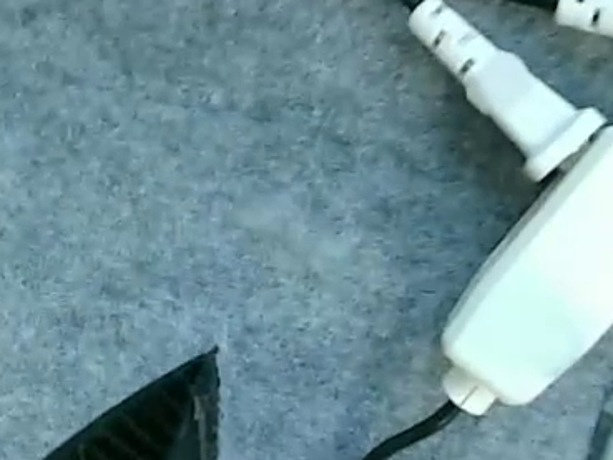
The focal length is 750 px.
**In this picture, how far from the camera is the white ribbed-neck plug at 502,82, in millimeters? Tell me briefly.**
The range from the camera to the white ribbed-neck plug at 502,82 is 150 millimeters.

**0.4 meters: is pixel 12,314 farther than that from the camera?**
No

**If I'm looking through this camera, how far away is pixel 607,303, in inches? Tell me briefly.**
In camera coordinates, pixel 607,303 has a depth of 5.4 inches.

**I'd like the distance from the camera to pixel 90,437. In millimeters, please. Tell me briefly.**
Along the camera's viewing axis, pixel 90,437 is 104 millimeters out.

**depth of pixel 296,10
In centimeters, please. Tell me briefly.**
From the viewpoint of this photo, pixel 296,10 is 17.5 centimeters away.

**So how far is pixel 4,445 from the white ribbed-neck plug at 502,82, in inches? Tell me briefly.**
The straight-line distance between pixel 4,445 and the white ribbed-neck plug at 502,82 is 6.0 inches.

